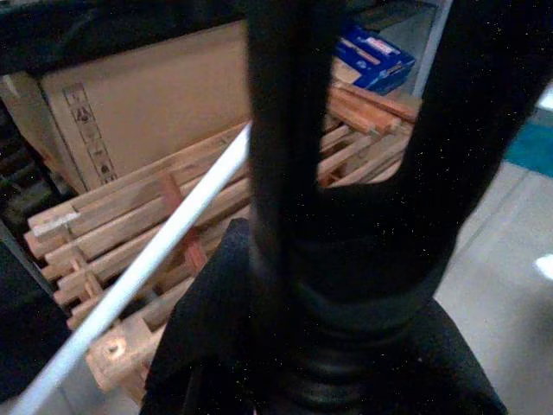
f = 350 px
For pixel (61, 86) versus pixel (191, 86), closer to the camera is pixel (61, 86).
In terms of distance to the camera, between pixel (479, 63) and pixel (169, 143) the larger belongs to pixel (169, 143).
From where the picture was taken, pixel (11, 24) is about 33 centimetres away.
The Euclidean distance from pixel (479, 63) to pixel (11, 24) measures 43 centimetres.
Relative to the camera, pixel (123, 259) sits at a depth of 40 centimetres.
Pixel (295, 360) and pixel (123, 259) sit about 39 centimetres from each other.
Pixel (295, 360) sits 6 centimetres from the camera.
